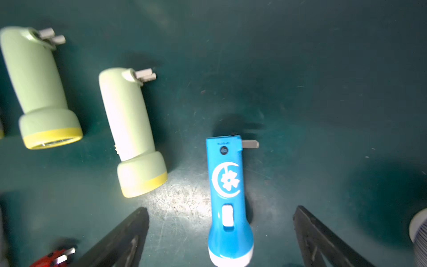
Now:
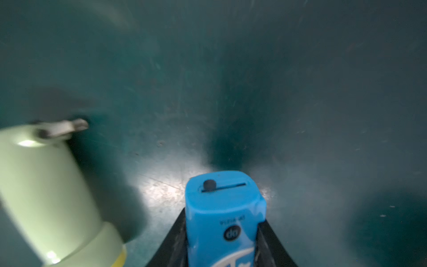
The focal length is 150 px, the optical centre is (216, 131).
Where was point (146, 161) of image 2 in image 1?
[191, 106]
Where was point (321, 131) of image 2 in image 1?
[317, 86]
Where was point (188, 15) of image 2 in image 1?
[231, 9]
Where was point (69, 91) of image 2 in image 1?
[147, 55]
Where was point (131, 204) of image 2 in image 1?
[175, 140]
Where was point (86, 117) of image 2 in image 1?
[155, 72]
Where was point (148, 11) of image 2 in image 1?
[207, 6]
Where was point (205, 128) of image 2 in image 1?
[235, 82]
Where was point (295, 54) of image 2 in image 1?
[298, 34]
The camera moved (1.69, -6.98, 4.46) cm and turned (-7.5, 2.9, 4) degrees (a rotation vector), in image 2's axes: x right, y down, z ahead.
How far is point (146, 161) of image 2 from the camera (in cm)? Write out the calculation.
In image 1: (191, 106)
Lens distortion: small
Corrected for the turn = (191, 106) rotated by (7.5, -2.9, -4) degrees = (180, 87)
Disparity in y = 87 − 161 = -74 px
Pixels from centre = 87 − 131 = -44 px
Depth = (focal length × move down − pixels from centre × move ahead) ÷ disparity = (150 × (-6.98) − (-44) × 4.46) ÷ (-74) = (-1047 − (-196.24)) ÷ (-74) = -850.76 ÷ (-74) = 11.5 cm
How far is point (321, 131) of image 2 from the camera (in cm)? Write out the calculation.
In image 1: (317, 86)
Lens distortion: small
Corrected for the turn = (317, 86) rotated by (7.5, -2.9, -4) degrees = (307, 58)
Disparity in y = 58 − 131 = -73 px
Pixels from centre = 58 − 131 = -73 px
Depth = (focal length × move down − pixels from centre × move ahead) ÷ disparity = (150 × (-6.98) − (-73) × 4.46) ÷ (-73) = (-1047 − (-325.58)) ÷ (-73) = -721.42 ÷ (-73) = 9.9 cm
